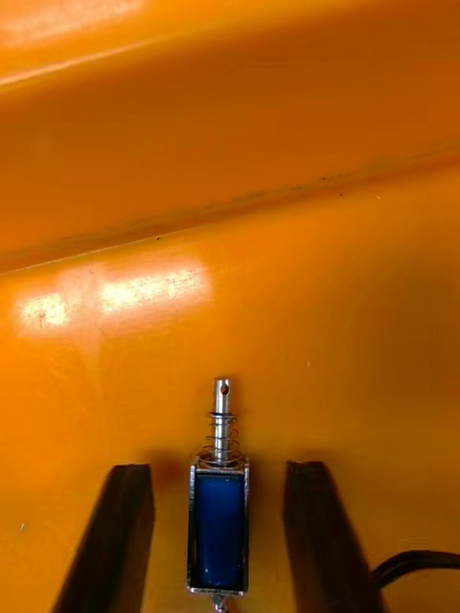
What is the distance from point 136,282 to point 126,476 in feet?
0.17

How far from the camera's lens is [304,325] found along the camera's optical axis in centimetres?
10.8

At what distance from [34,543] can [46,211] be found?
0.10 meters

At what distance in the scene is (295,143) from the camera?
7.8 centimetres

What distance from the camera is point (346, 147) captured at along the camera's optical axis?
84 millimetres

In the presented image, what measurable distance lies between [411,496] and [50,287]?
0.12m

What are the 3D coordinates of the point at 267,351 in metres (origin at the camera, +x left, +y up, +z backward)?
(-0.013, -0.015, -0.108)

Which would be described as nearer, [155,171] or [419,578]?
[155,171]

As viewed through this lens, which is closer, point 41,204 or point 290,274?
point 41,204

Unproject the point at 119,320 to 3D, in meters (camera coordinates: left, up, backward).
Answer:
(0.030, -0.007, -0.112)

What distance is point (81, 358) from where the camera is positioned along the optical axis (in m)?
0.11

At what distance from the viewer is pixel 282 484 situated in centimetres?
10.6

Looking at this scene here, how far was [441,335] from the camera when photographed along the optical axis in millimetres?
105

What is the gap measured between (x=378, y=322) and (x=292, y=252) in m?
0.03

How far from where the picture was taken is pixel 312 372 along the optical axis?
107 millimetres

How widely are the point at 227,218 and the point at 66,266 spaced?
51 mm

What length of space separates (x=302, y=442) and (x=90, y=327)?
7.0 centimetres

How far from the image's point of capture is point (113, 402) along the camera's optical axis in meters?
0.11

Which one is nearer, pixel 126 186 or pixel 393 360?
pixel 126 186

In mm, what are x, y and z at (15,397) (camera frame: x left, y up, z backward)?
(62, -30, -113)

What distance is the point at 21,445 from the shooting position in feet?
0.37
